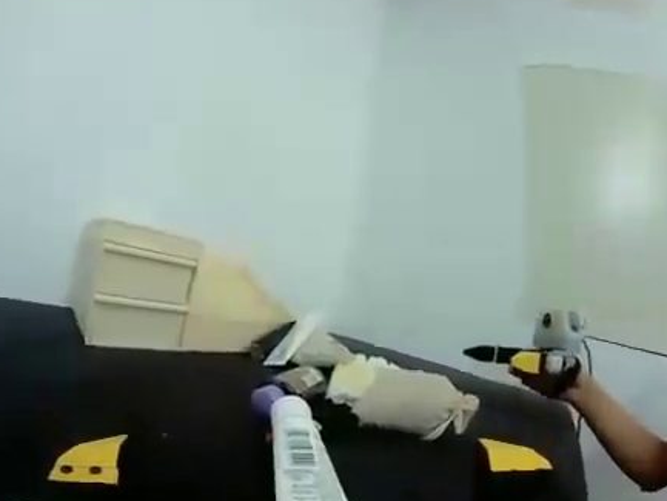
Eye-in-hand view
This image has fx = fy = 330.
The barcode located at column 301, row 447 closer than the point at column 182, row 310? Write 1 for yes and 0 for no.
1
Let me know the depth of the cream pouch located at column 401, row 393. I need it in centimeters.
27.6 cm.
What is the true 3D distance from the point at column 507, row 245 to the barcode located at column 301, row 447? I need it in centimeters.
72.1 cm.
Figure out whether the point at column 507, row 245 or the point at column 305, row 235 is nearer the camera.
The point at column 507, row 245.
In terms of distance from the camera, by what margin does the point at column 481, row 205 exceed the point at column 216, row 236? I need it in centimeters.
11.8 cm.
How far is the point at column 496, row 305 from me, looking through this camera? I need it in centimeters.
70.2 cm.
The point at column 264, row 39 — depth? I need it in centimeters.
69.1 cm.
